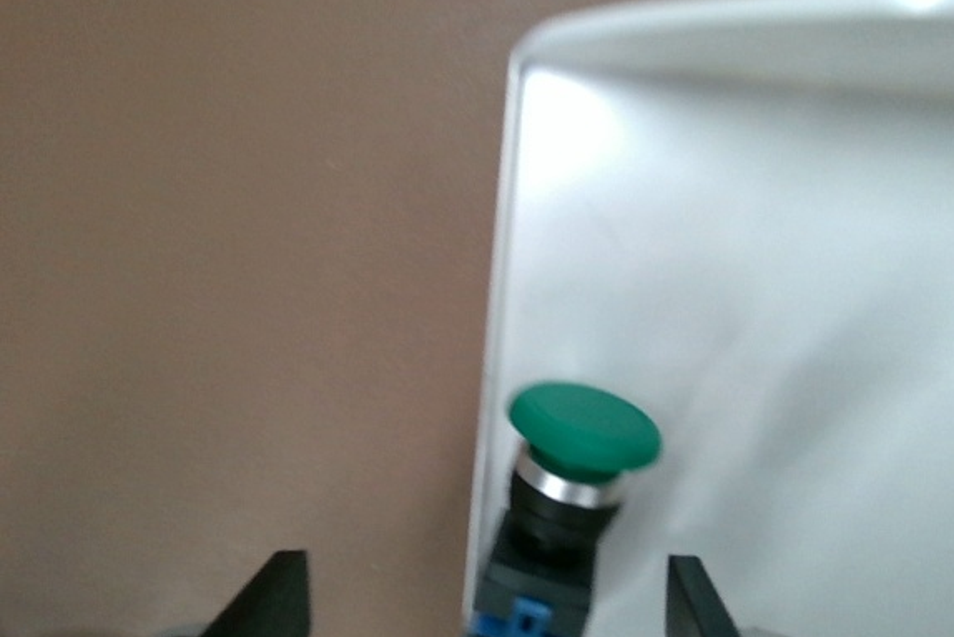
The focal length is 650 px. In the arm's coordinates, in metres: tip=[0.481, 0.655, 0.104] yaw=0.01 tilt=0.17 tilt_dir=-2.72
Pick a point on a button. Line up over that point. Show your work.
Button: at (559, 519)
Going straight down, the gripper lands at: (500, 557)
Offset right in the image ≈ 0.015 m
Offset up in the image ≈ 0.010 m
Image right, in the arm's axes = (cos(yaw), sin(yaw)) = (cos(0.01), sin(0.01)) = (1.000, 0.010)
Image up, in the arm's axes = (-sin(yaw), cos(yaw)) = (-0.010, 1.000)
Move = offset right × image right + offset up × image up = 0.015 × (1.000, 0.010) + 0.010 × (-0.010, 1.000) = (0.015, 0.010) m
Goal = tip + move = (0.481, 0.655) + (0.015, 0.010) = (0.496, 0.665) m
Distance to move = √(0.015² + 0.010²) = 0.018 m
Lined up to begin with (within 0.02 m)? 0.018 < 0.02, so yes
